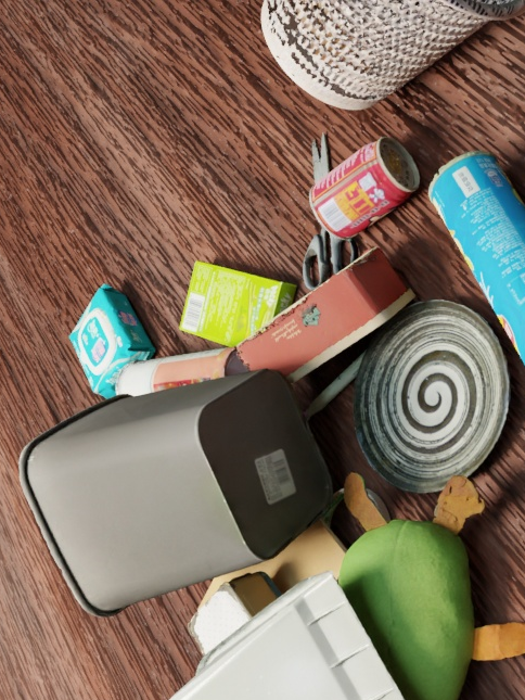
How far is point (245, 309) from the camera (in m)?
1.109
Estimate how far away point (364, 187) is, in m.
0.946
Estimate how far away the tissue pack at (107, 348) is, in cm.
126.5
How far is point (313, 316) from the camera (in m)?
0.932
